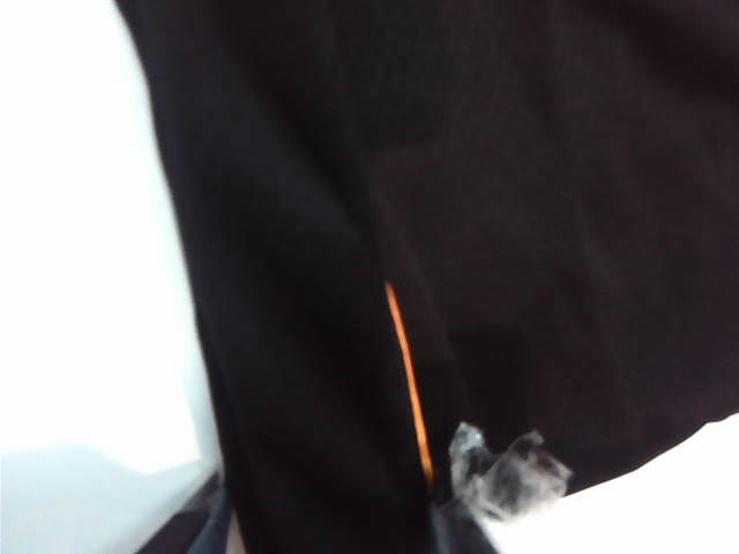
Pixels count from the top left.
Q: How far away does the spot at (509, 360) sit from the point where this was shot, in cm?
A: around 12.7 centimeters
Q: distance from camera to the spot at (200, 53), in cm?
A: around 9.5 centimeters
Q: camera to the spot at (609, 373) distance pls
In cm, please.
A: around 13.3 centimeters
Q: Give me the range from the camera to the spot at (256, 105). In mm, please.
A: around 100 millimeters
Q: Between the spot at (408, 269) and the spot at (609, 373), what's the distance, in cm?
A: around 6.1 centimeters
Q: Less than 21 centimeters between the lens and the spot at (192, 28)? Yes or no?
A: yes
